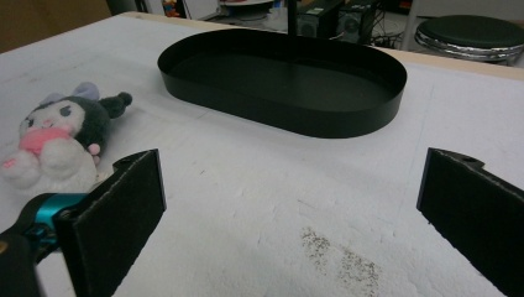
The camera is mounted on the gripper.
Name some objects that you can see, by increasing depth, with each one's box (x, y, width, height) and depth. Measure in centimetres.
1. plush toy: [0, 83, 132, 114]; 18.9 cm
2. black oval tray: [158, 28, 249, 111]; 31.6 cm
3. black round stool: [415, 15, 109, 47]; 82.9 cm
4. black computer tower: [297, 0, 47, 38]; 142.5 cm
5. black computer tower: [337, 0, 42, 45]; 149.5 cm

